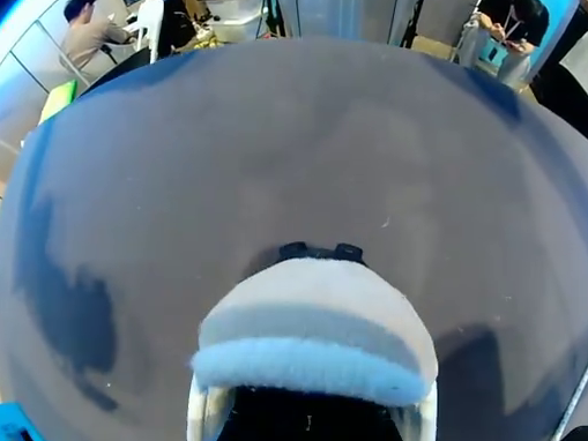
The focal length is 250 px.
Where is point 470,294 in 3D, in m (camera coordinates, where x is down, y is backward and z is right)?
(0.048, -0.130, 0.121)

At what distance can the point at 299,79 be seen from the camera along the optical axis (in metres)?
0.208

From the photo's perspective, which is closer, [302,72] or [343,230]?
[343,230]

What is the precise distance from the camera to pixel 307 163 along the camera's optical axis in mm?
174

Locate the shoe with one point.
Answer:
(313,333)

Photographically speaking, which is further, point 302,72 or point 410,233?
point 302,72

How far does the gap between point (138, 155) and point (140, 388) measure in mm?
209

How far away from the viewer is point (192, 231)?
166 millimetres

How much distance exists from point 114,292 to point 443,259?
0.832 feet

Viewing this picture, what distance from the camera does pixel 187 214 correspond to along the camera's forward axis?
6.74 inches

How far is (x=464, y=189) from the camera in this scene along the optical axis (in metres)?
0.156

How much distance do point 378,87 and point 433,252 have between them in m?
0.159

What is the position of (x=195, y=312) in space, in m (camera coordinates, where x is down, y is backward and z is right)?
(0.060, -0.147, -0.067)

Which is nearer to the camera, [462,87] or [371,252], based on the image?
[371,252]

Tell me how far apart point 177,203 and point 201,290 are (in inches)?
2.79

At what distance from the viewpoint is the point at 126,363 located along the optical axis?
13.7 centimetres

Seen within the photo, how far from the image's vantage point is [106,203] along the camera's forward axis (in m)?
0.188

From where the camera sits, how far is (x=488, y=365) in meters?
0.110
